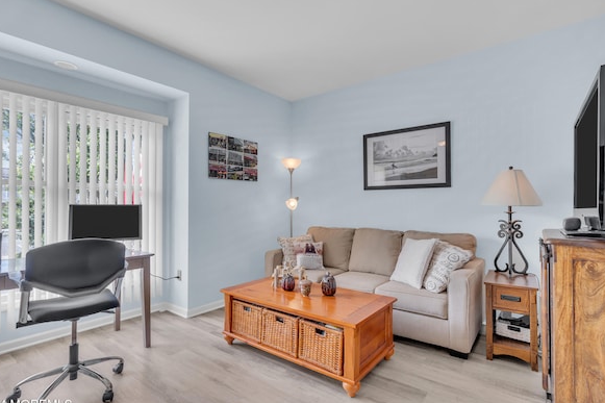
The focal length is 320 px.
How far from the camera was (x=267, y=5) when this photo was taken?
2.34m

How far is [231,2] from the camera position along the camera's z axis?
2296mm

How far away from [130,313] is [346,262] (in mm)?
2293

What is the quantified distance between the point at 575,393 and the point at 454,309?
1.31m

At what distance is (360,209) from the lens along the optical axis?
12.4ft

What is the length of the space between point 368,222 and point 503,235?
139cm

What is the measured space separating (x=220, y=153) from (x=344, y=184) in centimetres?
153

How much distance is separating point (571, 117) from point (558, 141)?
20 cm

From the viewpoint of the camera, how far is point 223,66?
3.36m

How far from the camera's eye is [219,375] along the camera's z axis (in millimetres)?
2114

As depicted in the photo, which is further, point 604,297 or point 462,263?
point 462,263

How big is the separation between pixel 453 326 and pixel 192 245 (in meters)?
2.50

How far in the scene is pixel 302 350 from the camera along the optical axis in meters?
2.13

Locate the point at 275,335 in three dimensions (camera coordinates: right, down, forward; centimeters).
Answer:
(-20, 97, 228)

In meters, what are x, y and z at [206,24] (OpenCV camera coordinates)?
(-0.78, -1.44, 2.57)

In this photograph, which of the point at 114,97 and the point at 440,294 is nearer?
the point at 440,294

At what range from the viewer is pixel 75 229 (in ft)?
8.22

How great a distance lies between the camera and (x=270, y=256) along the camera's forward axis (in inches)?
136

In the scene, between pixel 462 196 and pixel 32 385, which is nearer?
pixel 32 385

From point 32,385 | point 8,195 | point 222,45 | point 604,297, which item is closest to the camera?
point 604,297

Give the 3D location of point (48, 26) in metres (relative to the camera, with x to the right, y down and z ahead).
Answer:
(-1.83, -1.26, 2.27)

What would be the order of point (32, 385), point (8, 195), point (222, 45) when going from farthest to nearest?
point (222, 45) > point (8, 195) > point (32, 385)

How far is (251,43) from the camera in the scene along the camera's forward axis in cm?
287
